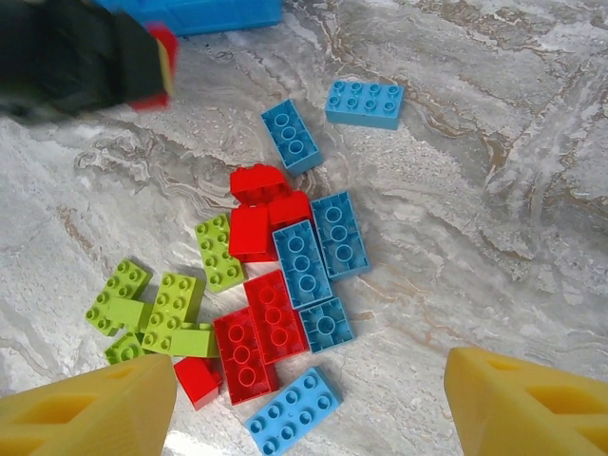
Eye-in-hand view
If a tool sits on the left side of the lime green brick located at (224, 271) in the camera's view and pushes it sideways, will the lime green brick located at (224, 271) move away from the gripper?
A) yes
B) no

B

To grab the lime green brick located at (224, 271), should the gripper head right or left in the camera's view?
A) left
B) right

A

